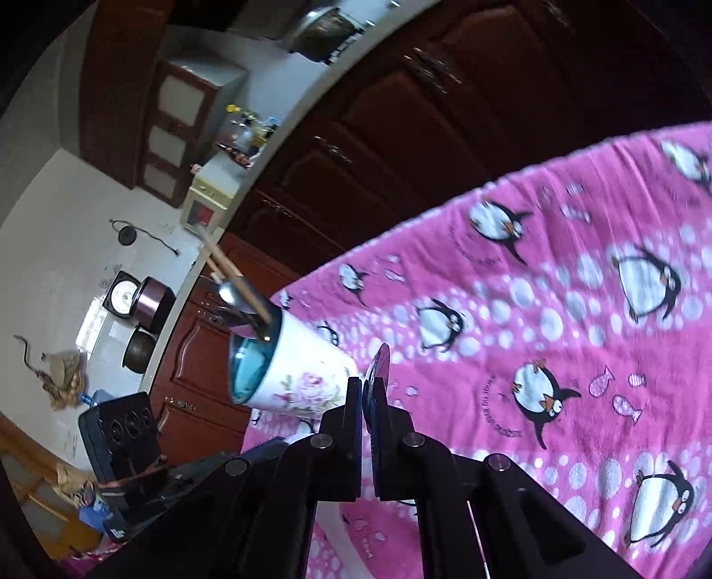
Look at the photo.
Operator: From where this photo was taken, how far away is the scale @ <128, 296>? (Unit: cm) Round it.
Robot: Roughly 117 centimetres from the viewpoint.
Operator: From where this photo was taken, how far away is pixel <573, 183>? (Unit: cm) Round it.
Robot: Roughly 14 centimetres from the viewpoint.
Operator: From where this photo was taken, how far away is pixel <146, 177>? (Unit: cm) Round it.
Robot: Roughly 129 centimetres from the viewpoint.
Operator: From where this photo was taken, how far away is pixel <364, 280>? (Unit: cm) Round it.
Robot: Roughly 32 centimetres from the viewpoint.
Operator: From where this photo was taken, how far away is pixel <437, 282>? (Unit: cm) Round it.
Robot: Roughly 25 centimetres from the viewpoint.
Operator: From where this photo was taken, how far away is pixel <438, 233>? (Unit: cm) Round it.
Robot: Roughly 24 centimetres from the viewpoint.
